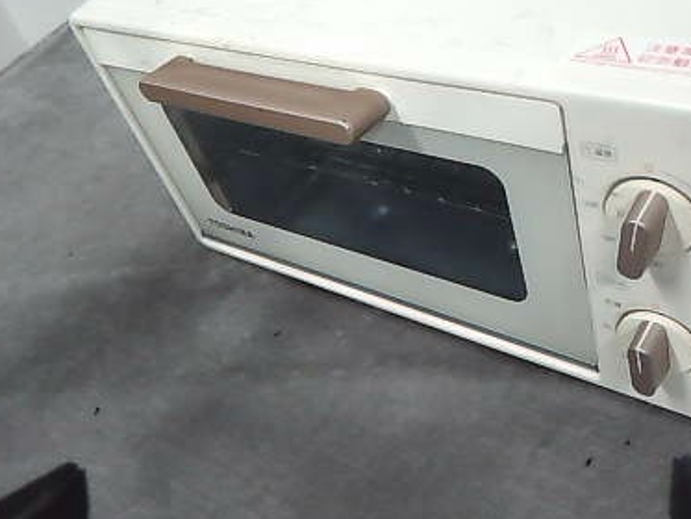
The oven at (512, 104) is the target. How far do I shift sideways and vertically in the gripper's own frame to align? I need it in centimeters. Right 4.9 cm / up 2.3 cm.
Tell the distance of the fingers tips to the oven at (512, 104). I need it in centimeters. 21.7 cm.
